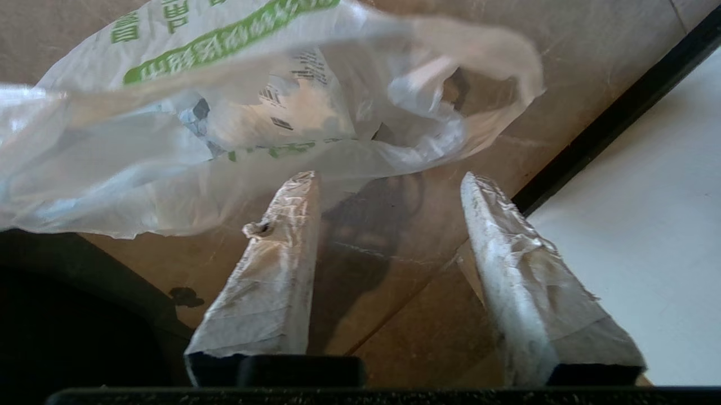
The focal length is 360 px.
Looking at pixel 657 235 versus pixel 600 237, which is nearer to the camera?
pixel 657 235

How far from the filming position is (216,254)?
513 millimetres

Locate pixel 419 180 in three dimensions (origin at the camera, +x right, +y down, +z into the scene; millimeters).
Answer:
(85, -34, 529)

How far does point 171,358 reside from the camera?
0.596m

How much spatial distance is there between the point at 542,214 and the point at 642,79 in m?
0.244

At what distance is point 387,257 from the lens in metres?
0.579

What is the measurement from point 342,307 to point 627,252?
1.332 feet

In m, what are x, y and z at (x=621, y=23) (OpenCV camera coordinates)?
(0.351, -0.245, 0.486)

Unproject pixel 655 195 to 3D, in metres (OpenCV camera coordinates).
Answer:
(0.339, -0.010, 0.414)

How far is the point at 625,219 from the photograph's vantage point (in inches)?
16.77

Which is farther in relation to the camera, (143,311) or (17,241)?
(143,311)

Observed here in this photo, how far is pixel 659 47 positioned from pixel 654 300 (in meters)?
0.383

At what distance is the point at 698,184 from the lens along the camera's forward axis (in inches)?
15.22

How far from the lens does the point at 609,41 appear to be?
19.45 inches

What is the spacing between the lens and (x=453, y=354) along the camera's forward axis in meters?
0.738

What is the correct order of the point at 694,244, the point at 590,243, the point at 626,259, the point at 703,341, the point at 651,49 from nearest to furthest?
the point at 703,341 < the point at 694,244 < the point at 626,259 < the point at 590,243 < the point at 651,49

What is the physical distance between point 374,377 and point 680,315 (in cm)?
53.2

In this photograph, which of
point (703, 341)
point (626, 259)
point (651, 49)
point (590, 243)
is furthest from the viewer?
point (651, 49)

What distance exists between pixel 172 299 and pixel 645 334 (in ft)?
1.924

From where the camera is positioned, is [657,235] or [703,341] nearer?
[703,341]

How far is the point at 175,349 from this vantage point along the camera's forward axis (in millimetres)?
590

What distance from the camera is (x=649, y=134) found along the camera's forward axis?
1.532 feet

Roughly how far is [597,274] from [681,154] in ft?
0.568
